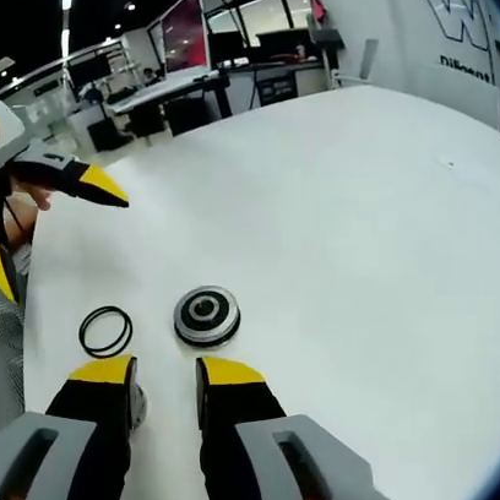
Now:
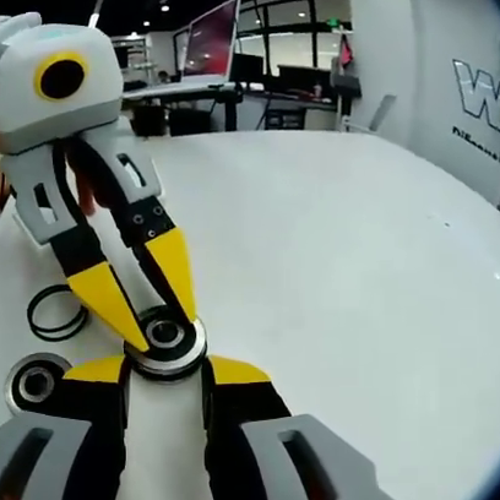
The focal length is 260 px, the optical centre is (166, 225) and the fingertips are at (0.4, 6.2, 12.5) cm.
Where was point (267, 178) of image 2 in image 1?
[267, 159]
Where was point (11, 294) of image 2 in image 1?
[62, 323]
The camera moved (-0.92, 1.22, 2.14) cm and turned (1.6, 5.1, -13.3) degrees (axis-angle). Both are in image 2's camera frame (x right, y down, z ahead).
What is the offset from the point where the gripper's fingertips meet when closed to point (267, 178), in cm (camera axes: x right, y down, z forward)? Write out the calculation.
Match in image 1: (267, 159)
Lens distortion: too large to triangulate
Depth by eye: about 32.5 cm
Right of the camera: about 13.5 cm
Down from the camera: about -6.3 cm
From the fingertips = (right, down, depth) - fingertips = (13.5, -6.3, 32.5) - (0.4, 6.2, 12.5) = (13.1, -12.5, 20.0) cm
Between the fingers? no
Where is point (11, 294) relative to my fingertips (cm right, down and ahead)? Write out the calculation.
Match in image 1: (62, 323)
Lens distortion: too large to triangulate
Depth by eye: about 17.1 cm
Right of the camera: about -12.0 cm
Down from the camera: about 5.4 cm
From the fingertips = (right, down, depth) - fingertips = (-12.0, 5.4, 17.1) - (0.4, 6.2, 12.5) = (-12.4, -0.8, 4.6) cm
Between the fingers? no
